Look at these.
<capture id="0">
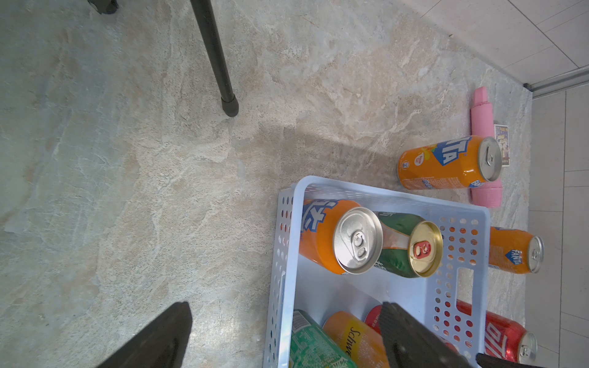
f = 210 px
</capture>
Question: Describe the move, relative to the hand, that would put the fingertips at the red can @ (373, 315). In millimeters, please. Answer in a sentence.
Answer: For the jaws to reach the red can @ (373, 315), they need to travel 134 millimeters to the right, 211 millimeters down and 140 millimeters forward.

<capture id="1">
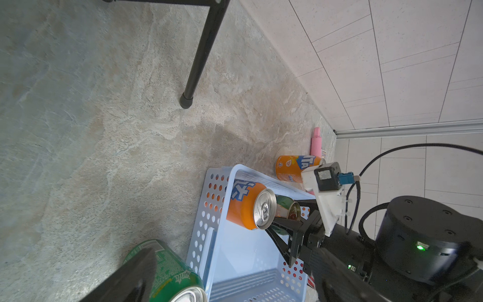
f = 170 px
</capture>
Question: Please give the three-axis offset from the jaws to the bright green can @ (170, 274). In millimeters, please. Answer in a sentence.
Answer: The TCP reaches the bright green can @ (170, 274) after a tool-frame translation of 64 millimeters to the left, 83 millimeters down and 39 millimeters forward.

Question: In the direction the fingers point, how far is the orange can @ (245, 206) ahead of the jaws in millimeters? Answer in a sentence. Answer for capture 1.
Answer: Only counting the approach direction, the orange can @ (245, 206) is forward of the fingertip plane by 112 millimeters.

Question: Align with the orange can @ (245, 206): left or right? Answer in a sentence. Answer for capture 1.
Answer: To line up with the orange can @ (245, 206), the gripper must shift right.

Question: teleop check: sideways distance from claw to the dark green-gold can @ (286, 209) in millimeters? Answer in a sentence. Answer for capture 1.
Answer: Centering the tool tip on the dark green-gold can @ (286, 209) calls for a sideways translation of 89 millimeters to the right.

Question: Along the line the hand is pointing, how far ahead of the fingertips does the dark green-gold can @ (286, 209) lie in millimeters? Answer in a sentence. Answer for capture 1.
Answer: Measured along the approach axis, the fingertips are short of the dark green-gold can @ (286, 209) by 159 millimeters.

